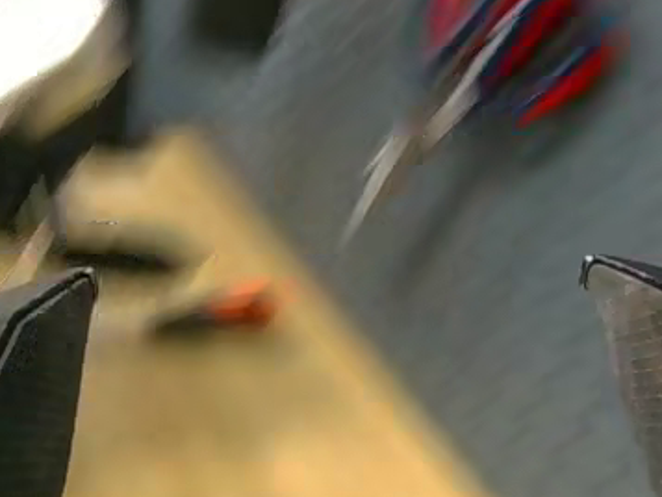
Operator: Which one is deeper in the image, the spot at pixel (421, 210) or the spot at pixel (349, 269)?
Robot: The spot at pixel (349, 269)
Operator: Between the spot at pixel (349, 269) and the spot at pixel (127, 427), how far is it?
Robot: Around 6.6 in
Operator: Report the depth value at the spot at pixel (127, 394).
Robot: Around 15.5 in
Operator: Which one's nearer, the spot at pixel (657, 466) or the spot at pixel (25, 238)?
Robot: The spot at pixel (657, 466)
